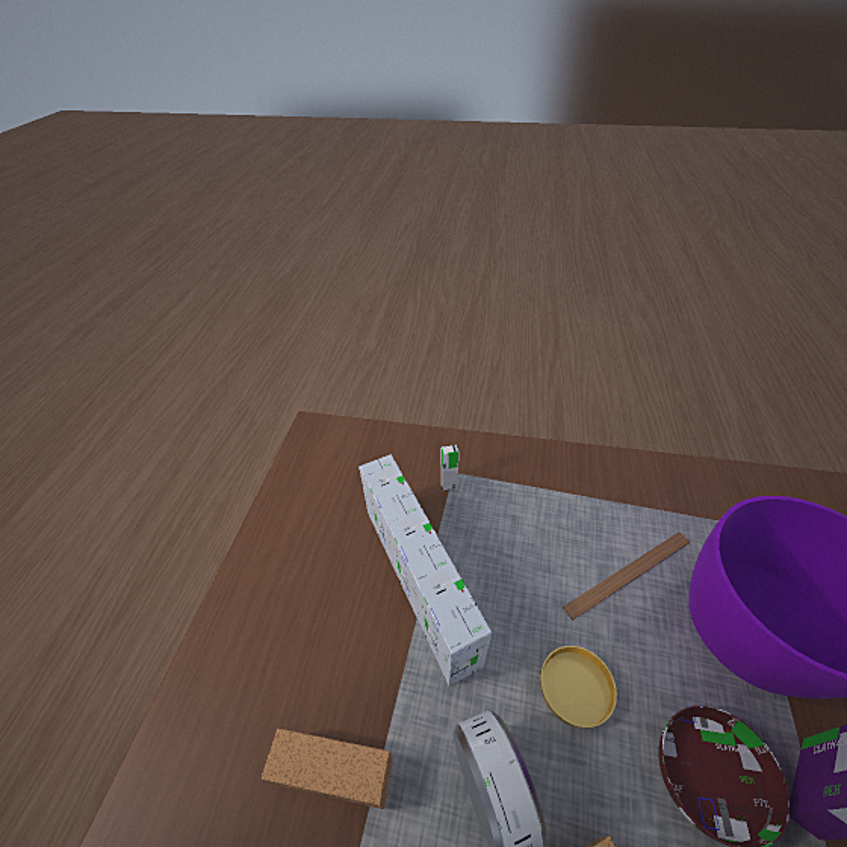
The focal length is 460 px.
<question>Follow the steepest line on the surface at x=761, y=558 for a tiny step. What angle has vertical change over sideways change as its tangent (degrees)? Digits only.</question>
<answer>74</answer>
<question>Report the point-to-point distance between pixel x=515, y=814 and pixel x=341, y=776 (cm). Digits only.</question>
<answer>12.9</answer>
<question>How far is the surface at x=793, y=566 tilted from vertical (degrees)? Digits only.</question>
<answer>14</answer>
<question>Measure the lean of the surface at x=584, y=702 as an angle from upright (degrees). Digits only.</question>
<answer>90</answer>
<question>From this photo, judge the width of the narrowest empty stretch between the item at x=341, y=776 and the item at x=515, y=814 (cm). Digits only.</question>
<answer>5.0</answer>
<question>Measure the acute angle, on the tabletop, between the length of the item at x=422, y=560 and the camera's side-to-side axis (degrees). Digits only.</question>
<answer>64</answer>
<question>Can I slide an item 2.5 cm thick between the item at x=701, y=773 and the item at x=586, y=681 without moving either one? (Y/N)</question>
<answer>Y.</answer>
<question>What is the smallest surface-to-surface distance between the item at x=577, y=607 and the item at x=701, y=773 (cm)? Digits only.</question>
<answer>10.3</answer>
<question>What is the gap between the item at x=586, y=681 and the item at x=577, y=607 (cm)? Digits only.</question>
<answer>2.9</answer>
